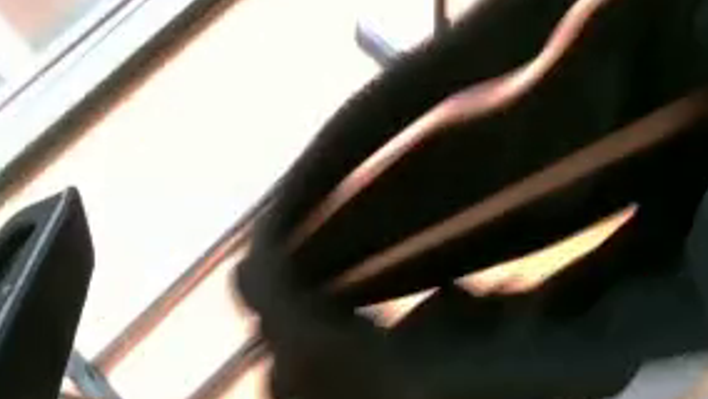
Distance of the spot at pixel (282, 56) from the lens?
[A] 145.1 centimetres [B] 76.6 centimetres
A
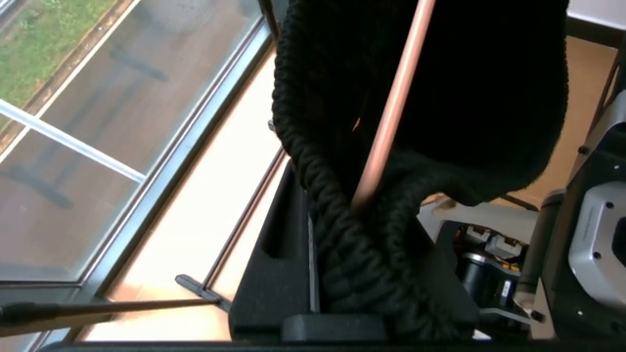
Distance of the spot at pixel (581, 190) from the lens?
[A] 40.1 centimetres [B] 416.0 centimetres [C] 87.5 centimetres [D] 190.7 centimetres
A
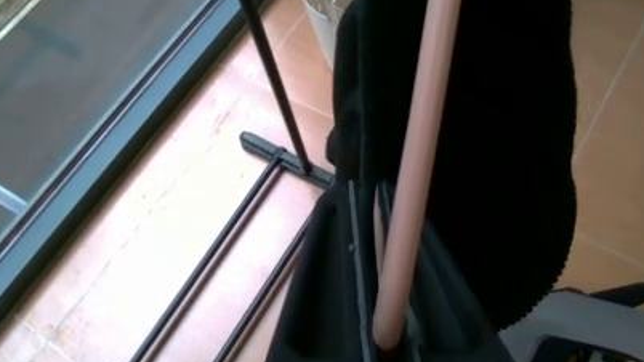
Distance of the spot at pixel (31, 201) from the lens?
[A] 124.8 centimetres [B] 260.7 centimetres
A
